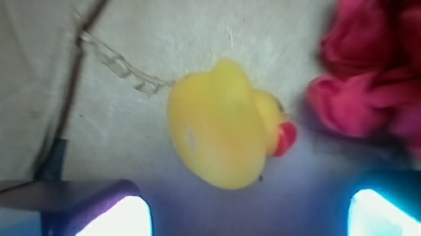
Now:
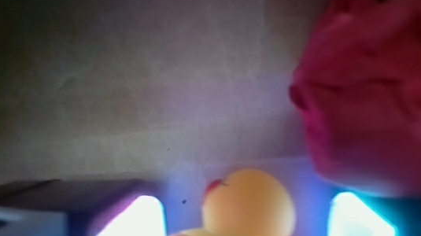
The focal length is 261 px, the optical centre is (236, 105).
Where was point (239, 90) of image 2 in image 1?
out of view
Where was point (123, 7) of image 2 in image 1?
out of view
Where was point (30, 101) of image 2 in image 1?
out of view
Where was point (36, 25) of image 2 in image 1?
out of view
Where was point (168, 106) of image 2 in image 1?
out of view
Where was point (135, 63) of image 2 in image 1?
out of view
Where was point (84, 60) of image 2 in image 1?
out of view
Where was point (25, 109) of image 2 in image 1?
out of view
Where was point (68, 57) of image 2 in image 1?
out of view
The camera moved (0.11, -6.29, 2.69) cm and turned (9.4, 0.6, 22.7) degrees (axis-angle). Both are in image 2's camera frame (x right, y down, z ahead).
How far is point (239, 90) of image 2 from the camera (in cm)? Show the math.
Same point in image 1: out of view, so can't triangulate
Depth ≈ 6.5 cm
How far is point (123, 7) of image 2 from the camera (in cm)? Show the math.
Same point in image 1: out of view, so can't triangulate
Depth ≈ 5.7 cm
